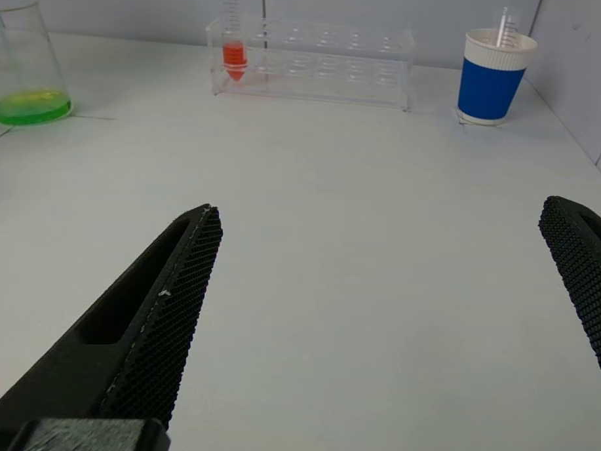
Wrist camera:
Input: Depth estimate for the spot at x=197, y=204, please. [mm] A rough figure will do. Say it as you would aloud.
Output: Three hundred fifty-seven millimetres.
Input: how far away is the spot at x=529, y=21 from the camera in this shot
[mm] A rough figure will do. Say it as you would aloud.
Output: Five hundred ninety-seven millimetres.
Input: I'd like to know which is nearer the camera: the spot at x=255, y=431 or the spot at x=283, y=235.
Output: The spot at x=255, y=431.
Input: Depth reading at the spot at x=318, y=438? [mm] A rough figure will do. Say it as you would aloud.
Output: Two hundred seven millimetres.
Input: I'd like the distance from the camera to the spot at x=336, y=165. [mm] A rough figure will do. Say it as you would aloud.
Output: Four hundred eight millimetres.
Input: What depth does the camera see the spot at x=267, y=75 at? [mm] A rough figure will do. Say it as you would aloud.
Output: Five hundred forty millimetres.
